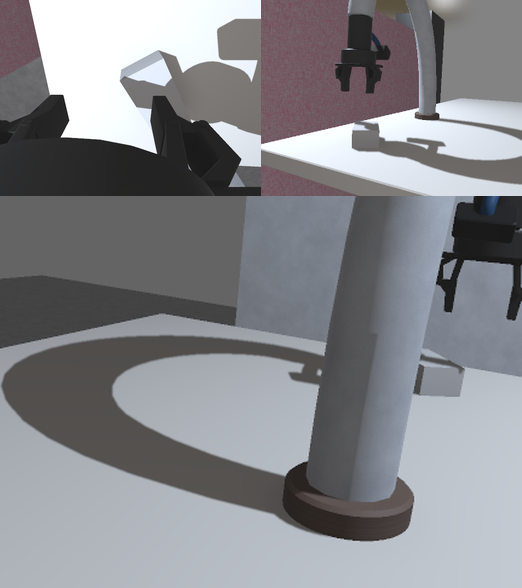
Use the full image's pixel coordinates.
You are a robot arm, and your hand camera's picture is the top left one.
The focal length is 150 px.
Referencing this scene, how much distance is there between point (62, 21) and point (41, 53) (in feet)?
0.16

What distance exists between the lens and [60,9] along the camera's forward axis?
0.545 feet

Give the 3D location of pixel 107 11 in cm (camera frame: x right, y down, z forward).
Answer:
(-2.6, -9.5, 16.7)

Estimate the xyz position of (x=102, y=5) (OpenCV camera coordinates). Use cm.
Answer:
(-3.0, -10.0, 16.5)

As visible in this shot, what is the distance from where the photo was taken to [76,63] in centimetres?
19.8

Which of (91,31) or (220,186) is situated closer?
(220,186)

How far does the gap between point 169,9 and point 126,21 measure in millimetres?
49

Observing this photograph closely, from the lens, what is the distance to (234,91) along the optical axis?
0.22m

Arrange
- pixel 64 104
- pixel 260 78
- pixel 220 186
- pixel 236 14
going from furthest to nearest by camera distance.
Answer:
pixel 260 78 → pixel 236 14 → pixel 64 104 → pixel 220 186

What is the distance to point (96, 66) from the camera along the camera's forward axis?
20.0 centimetres

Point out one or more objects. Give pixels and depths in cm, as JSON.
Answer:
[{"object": "block", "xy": [151, 83], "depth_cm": 17.3}]

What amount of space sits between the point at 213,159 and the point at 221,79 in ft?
0.59

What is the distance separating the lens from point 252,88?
217 millimetres

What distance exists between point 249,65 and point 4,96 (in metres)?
1.33

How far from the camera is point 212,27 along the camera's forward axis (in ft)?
0.58

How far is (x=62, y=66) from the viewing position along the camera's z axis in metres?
0.20

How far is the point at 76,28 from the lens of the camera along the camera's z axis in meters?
0.18

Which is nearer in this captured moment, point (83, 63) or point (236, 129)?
point (83, 63)
